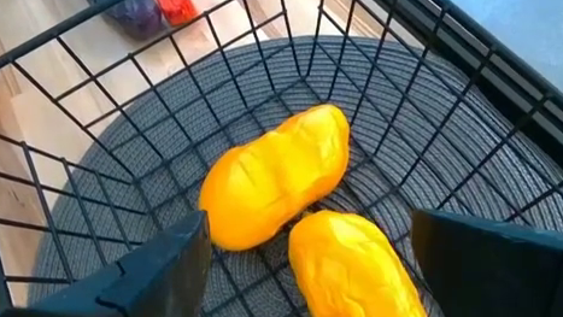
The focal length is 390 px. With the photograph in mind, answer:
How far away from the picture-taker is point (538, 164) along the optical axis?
0.870 feet

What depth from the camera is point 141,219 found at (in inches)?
11.24

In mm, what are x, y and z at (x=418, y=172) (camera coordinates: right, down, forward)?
(97, 10, 276)

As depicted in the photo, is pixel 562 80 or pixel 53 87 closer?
pixel 53 87

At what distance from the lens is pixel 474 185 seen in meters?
0.267

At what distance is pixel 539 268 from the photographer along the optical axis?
0.209 ft

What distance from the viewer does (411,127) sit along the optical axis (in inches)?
11.42

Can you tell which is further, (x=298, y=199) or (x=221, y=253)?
(x=221, y=253)

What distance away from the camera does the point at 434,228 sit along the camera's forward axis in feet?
0.303

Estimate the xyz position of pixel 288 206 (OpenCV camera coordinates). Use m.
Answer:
(0.004, 0.029, 0.232)

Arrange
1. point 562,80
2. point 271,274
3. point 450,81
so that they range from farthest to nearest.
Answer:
1. point 562,80
2. point 450,81
3. point 271,274

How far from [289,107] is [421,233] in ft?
0.728

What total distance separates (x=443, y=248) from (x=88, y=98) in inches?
13.22

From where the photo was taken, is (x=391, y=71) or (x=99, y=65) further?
(x=99, y=65)

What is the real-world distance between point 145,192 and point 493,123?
26.1 cm

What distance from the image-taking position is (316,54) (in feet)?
1.077

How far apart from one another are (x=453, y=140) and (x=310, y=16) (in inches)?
6.60

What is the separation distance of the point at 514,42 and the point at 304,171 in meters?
1.442

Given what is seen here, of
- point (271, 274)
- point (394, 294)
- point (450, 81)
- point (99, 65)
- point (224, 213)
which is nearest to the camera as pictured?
point (394, 294)

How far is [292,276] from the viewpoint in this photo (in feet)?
0.838

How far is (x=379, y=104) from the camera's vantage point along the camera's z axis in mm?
302

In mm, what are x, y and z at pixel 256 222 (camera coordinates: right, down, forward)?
(-15, 37, 228)

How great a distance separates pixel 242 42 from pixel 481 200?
0.231m
